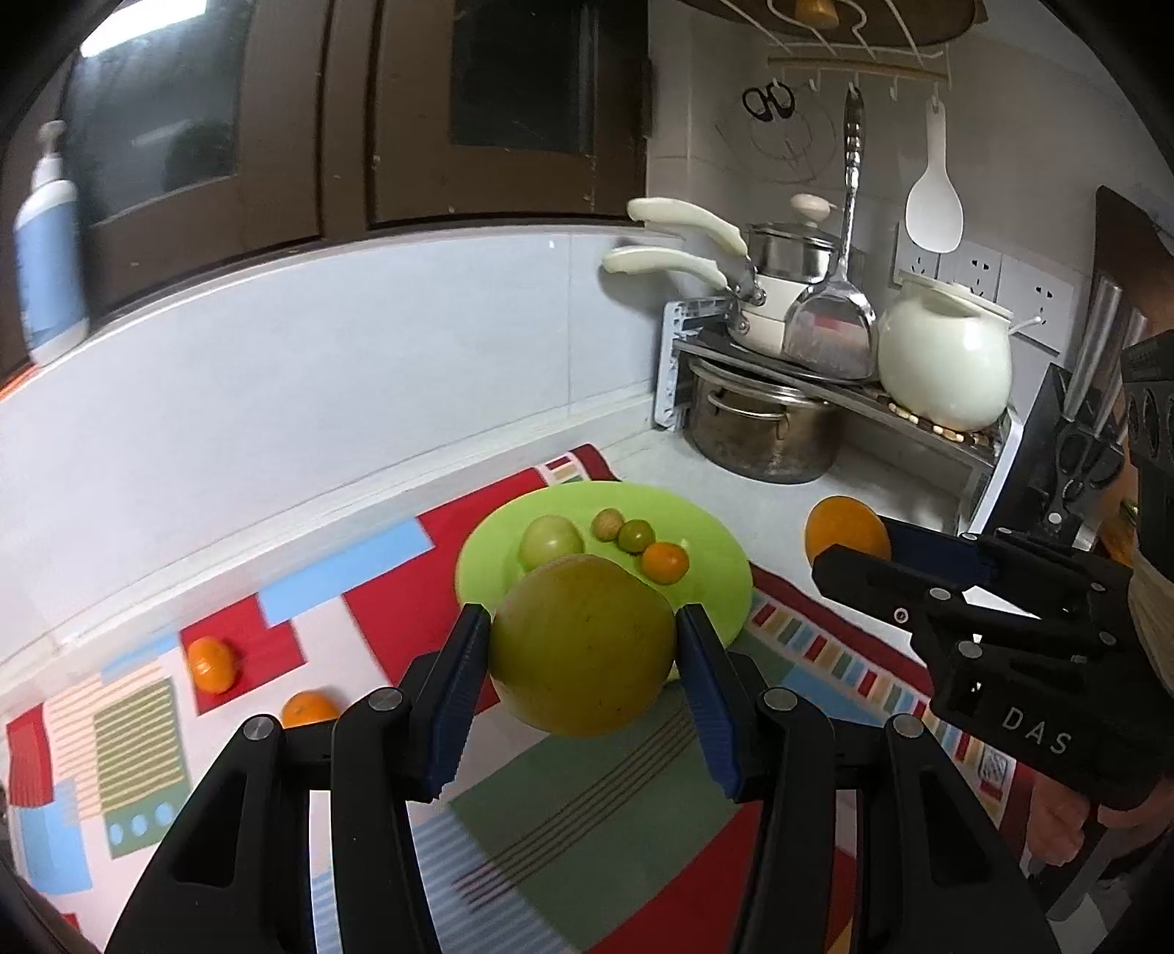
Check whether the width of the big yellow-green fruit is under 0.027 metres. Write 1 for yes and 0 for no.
0
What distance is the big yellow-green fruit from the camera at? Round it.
0.10 metres.
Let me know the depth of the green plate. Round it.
0.33 metres.
